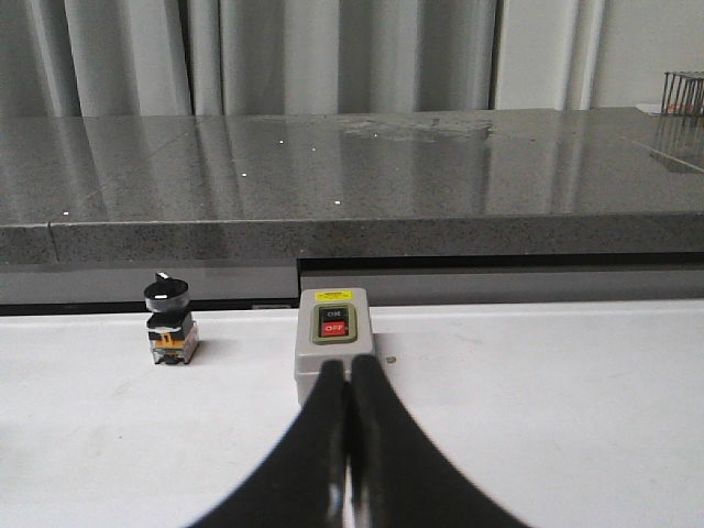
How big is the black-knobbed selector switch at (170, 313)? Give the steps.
Real span ≈ 7.7 cm
Edges: (166, 274), (176, 364)
Apparent span = √((176 − 166)² + (364 − 274)²) = 91 px
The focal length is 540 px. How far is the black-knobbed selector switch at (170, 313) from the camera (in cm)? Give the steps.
Depth = focal length × real span ÷ apparent span = 540 × 7.7 ÷ 91 = 45.7 cm
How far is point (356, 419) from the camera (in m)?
0.09
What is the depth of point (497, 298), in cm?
54.1
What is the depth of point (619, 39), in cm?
102.0
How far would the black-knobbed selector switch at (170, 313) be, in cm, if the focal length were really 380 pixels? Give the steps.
Depth = focal length × real span ÷ apparent span = 380 × 7.7 ÷ 91 = 32.2 cm
